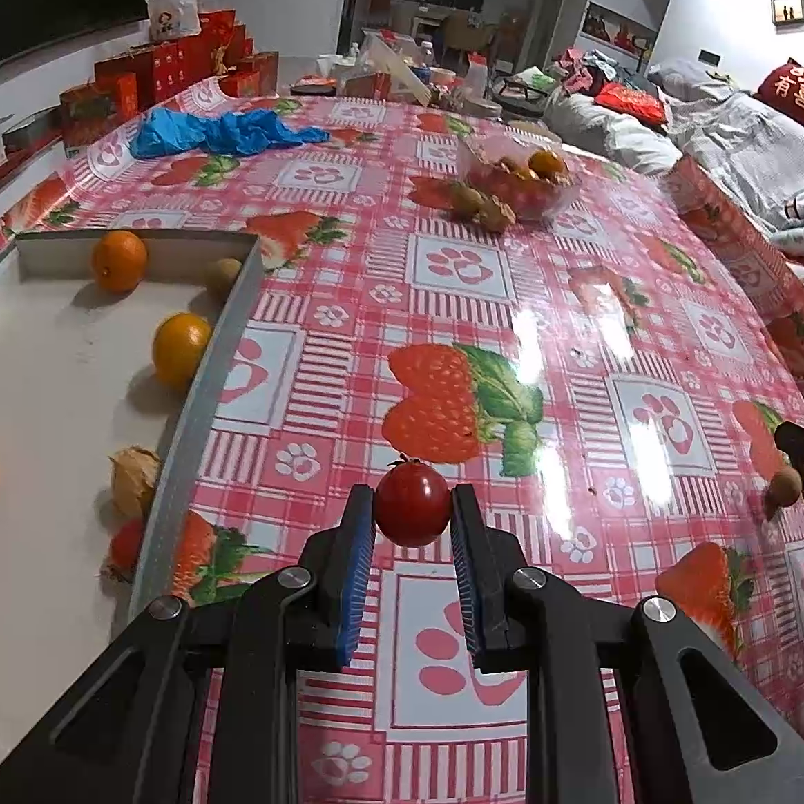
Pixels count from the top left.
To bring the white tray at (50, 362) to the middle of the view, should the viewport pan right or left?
left
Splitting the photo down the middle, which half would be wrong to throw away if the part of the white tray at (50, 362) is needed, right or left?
left
